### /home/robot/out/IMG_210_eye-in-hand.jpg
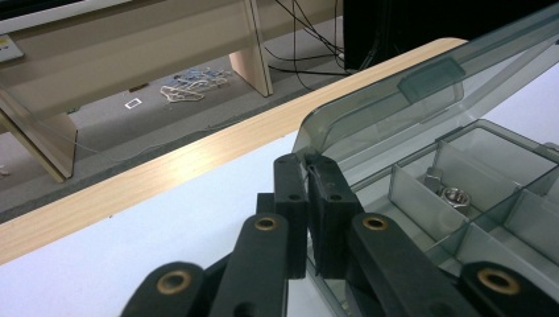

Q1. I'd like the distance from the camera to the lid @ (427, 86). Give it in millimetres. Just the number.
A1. 127

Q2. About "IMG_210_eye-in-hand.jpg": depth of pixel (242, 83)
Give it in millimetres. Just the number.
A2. 2019

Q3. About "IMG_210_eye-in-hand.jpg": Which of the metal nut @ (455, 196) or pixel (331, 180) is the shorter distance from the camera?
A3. pixel (331, 180)

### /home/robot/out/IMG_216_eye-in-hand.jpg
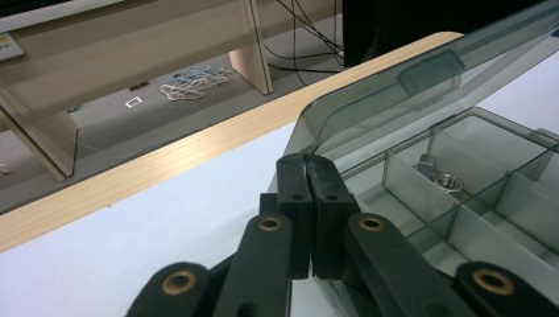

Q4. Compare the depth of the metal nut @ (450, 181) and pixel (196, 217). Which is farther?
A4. pixel (196, 217)

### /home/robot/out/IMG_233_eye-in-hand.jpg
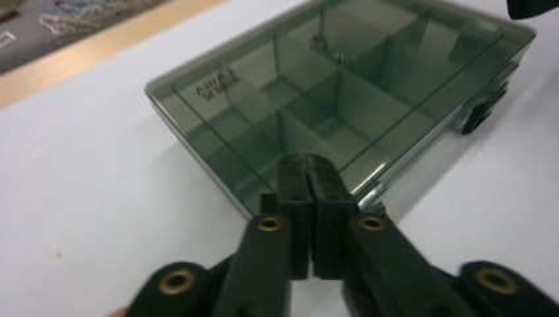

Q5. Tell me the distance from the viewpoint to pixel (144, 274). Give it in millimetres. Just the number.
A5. 154

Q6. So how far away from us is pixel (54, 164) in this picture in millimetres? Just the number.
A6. 202

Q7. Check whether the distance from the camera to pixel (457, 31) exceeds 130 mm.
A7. Yes

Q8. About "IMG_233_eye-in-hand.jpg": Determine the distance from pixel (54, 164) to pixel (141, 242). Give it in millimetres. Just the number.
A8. 99

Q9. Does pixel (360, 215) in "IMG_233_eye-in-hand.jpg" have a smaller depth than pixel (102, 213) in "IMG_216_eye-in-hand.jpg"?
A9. Yes

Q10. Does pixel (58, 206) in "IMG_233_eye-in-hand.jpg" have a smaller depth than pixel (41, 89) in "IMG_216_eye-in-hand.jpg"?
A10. Yes

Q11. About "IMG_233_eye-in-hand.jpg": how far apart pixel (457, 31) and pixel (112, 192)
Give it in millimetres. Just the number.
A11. 257

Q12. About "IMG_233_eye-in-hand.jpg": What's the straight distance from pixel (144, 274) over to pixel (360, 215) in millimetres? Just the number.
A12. 132

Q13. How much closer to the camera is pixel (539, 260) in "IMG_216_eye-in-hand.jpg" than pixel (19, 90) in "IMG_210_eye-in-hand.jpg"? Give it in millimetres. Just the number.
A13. 1064

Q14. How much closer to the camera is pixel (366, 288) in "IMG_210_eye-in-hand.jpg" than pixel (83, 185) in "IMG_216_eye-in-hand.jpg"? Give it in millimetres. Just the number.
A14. 292

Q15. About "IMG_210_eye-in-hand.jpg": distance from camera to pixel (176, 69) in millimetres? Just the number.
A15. 1485

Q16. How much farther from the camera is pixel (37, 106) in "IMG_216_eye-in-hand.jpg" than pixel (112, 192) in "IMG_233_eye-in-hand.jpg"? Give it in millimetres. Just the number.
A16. 1090

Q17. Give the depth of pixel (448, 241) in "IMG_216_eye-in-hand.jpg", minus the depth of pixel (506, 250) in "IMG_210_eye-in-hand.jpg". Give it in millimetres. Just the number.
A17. 37

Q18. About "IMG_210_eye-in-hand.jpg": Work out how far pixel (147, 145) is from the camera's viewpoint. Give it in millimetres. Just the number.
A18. 1617

